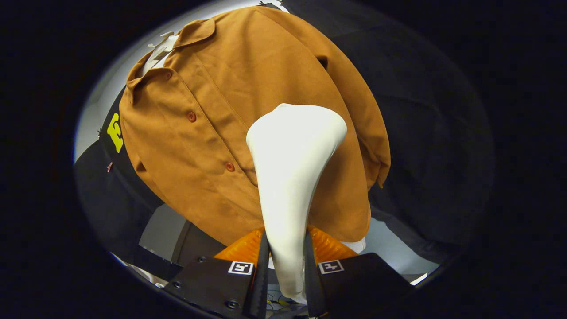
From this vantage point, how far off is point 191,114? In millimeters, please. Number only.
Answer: 160
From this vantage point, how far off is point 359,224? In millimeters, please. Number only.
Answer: 241
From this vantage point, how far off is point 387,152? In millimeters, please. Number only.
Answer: 235
